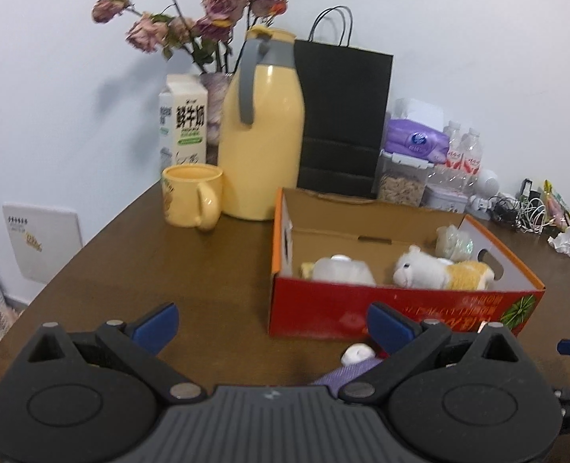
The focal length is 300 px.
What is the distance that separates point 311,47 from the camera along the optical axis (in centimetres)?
50.0

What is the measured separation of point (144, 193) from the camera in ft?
1.77

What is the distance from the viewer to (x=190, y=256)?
369mm

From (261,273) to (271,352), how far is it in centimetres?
12.3

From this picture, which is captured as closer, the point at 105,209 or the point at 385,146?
the point at 385,146

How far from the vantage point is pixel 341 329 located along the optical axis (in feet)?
0.84

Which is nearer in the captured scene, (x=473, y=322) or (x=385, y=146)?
(x=473, y=322)

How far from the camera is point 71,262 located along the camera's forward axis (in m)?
0.31

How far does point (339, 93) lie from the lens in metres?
0.53

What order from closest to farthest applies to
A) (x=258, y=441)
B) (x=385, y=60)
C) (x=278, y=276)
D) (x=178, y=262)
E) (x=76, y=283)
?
(x=258, y=441) → (x=278, y=276) → (x=76, y=283) → (x=178, y=262) → (x=385, y=60)

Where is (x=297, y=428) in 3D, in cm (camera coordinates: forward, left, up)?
(4.8, -0.3, -3.8)

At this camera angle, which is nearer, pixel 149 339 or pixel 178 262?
pixel 149 339

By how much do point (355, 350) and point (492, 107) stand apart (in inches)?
30.46

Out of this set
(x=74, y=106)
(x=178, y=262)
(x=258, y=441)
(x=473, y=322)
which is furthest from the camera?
(x=74, y=106)

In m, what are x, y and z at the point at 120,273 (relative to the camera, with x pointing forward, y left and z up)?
(0.314, 0.197, -0.051)

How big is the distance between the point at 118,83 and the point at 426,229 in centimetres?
77.6

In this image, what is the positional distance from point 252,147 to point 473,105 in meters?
0.62

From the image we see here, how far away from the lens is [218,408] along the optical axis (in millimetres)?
53

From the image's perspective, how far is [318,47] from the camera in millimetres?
498

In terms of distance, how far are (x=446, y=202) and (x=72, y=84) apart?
3.321ft

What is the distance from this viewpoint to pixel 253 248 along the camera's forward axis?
40.7cm

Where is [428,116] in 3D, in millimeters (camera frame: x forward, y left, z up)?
(572, -321, 256)

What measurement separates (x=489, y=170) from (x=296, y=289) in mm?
779
